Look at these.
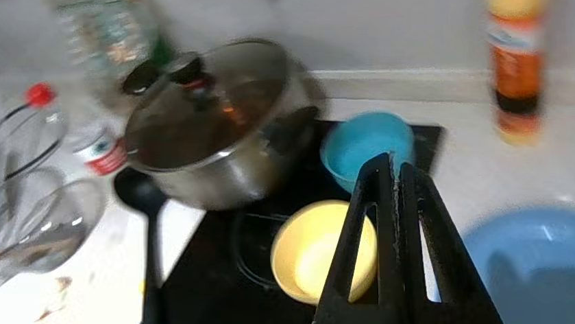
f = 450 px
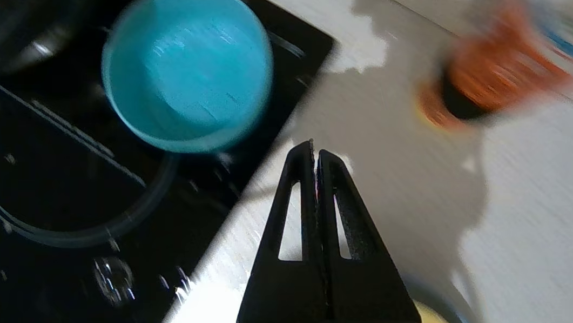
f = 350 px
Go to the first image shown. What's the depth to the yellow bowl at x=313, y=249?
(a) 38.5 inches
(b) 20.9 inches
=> (b)
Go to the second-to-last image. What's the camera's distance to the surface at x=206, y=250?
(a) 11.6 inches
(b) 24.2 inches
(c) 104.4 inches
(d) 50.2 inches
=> (b)
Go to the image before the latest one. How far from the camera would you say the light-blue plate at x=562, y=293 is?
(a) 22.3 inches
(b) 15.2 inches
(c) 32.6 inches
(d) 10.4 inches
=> (b)
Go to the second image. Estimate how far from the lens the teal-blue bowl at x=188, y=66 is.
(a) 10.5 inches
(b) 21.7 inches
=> (a)
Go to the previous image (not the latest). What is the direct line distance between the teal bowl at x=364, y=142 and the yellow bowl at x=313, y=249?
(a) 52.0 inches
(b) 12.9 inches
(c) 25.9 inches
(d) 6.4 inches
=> (d)
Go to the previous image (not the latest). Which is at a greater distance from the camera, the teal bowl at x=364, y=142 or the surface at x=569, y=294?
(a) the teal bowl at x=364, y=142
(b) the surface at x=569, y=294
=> (a)
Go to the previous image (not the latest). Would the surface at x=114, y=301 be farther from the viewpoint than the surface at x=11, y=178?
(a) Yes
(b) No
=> (b)
